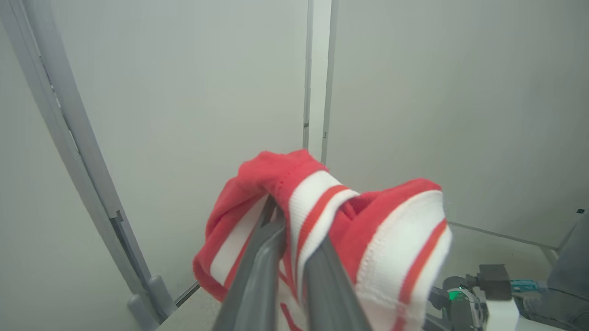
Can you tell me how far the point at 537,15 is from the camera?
51.5 cm

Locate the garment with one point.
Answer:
(390, 239)

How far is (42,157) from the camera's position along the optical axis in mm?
304
